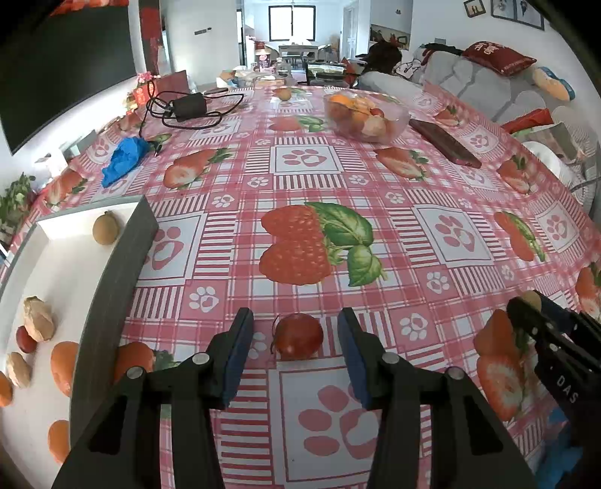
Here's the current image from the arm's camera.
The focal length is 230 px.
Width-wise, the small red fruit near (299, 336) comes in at 0.025 meters.
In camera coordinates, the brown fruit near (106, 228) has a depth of 0.149 meters.
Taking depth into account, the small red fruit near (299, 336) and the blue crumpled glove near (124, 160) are 0.339 meters apart.
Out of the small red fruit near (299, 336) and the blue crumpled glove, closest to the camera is the small red fruit.
